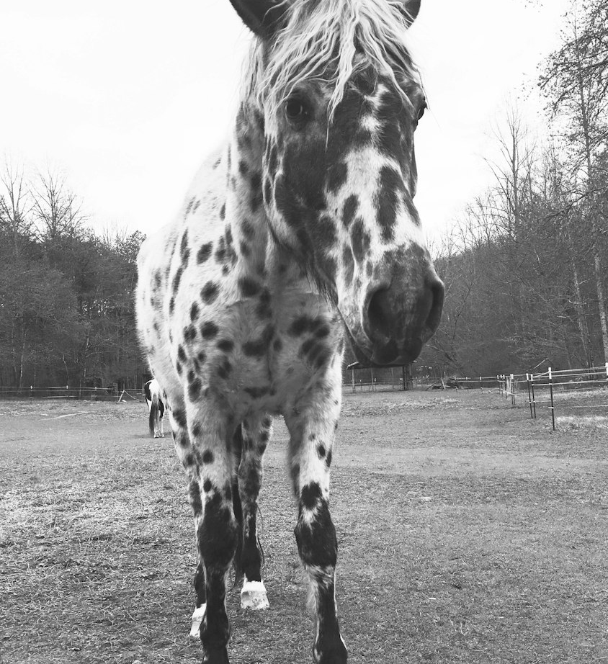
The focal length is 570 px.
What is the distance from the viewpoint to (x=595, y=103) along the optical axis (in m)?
14.4

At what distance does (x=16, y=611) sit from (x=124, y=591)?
0.63 metres

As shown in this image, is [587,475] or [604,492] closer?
[604,492]

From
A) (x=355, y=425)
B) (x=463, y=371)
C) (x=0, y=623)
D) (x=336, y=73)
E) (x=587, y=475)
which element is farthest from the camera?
(x=463, y=371)

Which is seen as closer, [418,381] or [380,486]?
[380,486]

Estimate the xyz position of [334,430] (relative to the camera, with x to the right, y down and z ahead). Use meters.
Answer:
(0.15, 0.47, 2.73)

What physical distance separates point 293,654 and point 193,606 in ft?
2.99

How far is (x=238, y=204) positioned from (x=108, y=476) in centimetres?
665

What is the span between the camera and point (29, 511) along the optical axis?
5849 millimetres

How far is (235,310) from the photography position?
2.56 m

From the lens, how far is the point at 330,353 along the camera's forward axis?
8.78 ft

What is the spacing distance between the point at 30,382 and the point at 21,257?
373 inches

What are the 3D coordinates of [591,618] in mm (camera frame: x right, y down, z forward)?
(1553, 1549, 3081)

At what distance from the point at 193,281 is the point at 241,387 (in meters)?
0.57

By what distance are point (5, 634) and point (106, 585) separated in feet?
2.58

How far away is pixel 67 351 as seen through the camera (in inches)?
1631

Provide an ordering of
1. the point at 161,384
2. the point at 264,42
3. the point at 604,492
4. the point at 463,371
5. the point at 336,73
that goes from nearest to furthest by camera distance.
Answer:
the point at 336,73 → the point at 264,42 → the point at 161,384 → the point at 604,492 → the point at 463,371

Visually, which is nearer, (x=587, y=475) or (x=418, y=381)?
(x=587, y=475)

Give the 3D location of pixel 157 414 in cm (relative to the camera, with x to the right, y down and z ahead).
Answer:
(-404, 227, 1559)

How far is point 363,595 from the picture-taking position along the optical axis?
3.51 metres

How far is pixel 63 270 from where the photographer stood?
44488 millimetres

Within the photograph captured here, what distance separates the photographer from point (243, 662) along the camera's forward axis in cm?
272

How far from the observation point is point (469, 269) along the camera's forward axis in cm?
4361
